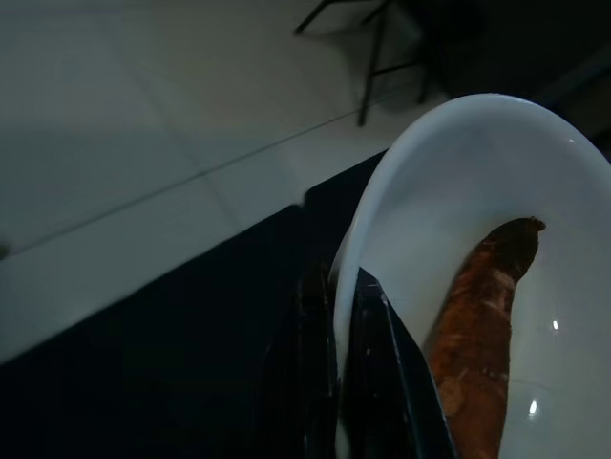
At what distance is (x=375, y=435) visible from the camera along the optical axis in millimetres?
65

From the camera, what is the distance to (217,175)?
1061 mm

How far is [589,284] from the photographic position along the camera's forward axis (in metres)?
0.154

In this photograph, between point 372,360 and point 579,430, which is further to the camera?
point 579,430

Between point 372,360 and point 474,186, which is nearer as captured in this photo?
point 372,360

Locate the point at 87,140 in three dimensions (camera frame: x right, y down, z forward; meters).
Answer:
(-0.539, -0.223, 0.936)

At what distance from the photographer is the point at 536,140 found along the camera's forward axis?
5.16 inches

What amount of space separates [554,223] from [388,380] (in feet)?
0.412

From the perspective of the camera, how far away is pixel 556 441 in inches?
5.50

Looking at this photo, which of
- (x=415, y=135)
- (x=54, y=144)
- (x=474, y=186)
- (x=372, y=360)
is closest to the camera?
(x=372, y=360)

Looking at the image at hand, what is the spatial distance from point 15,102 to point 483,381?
113.2cm

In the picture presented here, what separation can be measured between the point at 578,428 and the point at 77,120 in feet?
3.606

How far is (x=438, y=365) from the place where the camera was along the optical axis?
117 mm

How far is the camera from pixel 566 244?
0.505ft

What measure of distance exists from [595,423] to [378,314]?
0.462 ft

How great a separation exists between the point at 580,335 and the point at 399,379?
13.0cm

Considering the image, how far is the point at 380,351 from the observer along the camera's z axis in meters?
0.070

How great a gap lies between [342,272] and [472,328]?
65mm

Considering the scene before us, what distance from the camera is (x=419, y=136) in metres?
0.097

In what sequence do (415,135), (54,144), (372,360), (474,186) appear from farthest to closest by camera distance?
(54,144) → (474,186) → (415,135) → (372,360)

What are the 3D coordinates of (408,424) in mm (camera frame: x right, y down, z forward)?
(16, 31, 61)

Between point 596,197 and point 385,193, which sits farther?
point 596,197

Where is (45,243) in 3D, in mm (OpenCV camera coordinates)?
(-578, 28, 841)
